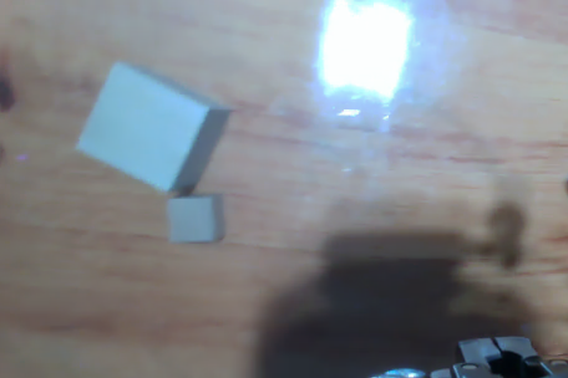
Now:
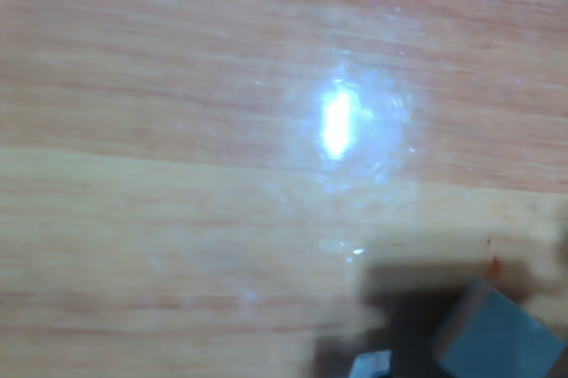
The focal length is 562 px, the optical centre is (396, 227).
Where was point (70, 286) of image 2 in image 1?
[293, 104]
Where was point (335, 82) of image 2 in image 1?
out of view
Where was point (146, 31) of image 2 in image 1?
out of view
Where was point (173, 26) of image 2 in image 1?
out of view
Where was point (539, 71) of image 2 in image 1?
out of view
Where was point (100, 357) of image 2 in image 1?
[311, 164]
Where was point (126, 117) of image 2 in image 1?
out of view
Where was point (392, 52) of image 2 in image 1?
out of view
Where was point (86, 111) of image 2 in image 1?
out of view
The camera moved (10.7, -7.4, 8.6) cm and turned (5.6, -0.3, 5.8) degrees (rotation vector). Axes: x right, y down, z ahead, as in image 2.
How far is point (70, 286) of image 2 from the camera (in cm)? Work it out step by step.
In image 1: (293, 104)
Lens distortion: small
With the camera's turn undone = (293, 104) rotated by (-5.6, 0.3, -5.8) degrees = (289, 171)
Parallax in x = 289 − 70 = 219 px
Pixels from centre = 289 − 396 = -107 px
Depth = (focal length × move right − pixels from centre × move ahead) ÷ parallax = (562 × 10.7 − (-107) × 8.6) ÷ 219 = (6013.4 − (-920.2)) ÷ 219 = 6933.6 ÷ 219 = 31.7 cm
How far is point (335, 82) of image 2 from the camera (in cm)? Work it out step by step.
In image 1: out of view, so can't triangulate
Estimated depth ≈ 32.6 cm
